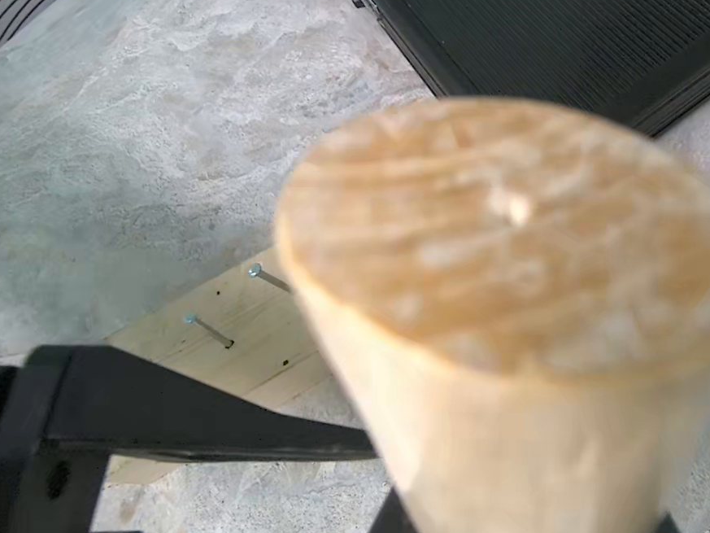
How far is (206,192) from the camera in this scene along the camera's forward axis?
0.47 meters

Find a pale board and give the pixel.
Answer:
(262, 352)

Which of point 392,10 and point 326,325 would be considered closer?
point 326,325

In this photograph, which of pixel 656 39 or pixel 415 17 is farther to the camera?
pixel 415 17

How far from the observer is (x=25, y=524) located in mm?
151

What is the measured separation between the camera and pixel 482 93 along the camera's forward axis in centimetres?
34.8

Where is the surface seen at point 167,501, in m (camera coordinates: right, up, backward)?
(-0.101, -0.125, -0.389)

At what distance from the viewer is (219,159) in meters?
0.48

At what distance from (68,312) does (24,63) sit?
26.9 cm

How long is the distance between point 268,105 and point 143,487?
0.877ft

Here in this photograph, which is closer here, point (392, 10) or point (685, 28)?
point (685, 28)

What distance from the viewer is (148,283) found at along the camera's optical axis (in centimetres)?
45.4

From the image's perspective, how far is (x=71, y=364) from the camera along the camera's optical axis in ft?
0.52

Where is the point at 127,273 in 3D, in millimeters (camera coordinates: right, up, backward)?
(-155, 0, -465)

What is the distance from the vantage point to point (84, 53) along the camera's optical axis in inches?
23.02

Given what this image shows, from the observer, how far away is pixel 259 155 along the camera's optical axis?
46.9 centimetres

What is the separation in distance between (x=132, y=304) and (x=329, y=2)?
0.945 ft

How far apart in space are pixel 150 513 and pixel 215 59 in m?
0.34
